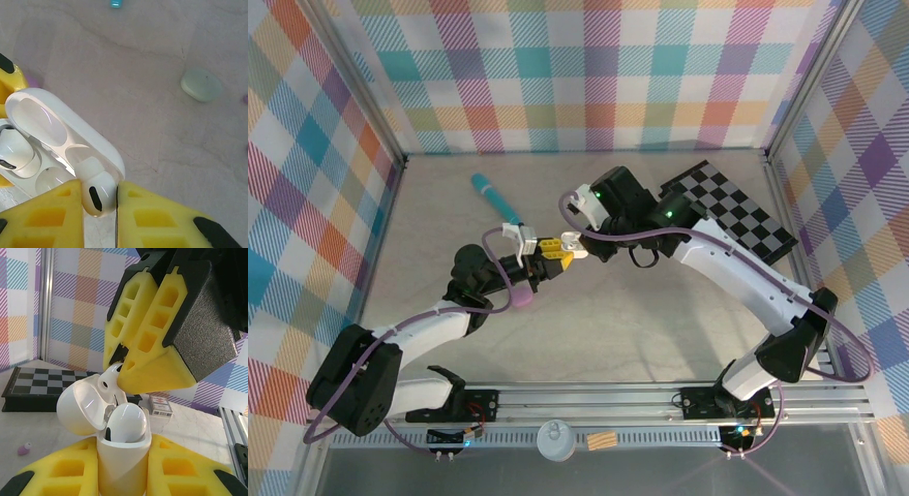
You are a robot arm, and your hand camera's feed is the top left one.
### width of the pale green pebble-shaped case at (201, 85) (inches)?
The pale green pebble-shaped case at (201, 85) is approximately 2.4 inches in width.

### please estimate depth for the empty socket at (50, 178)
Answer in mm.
The distance from the camera to the empty socket at (50, 178) is 105 millimetres.

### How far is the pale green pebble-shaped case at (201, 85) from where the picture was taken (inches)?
The estimated depth of the pale green pebble-shaped case at (201, 85) from the camera is 13.5 inches.

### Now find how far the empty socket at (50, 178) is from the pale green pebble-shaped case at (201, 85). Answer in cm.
The estimated distance from the empty socket at (50, 178) to the pale green pebble-shaped case at (201, 85) is 30.6 centimetres.

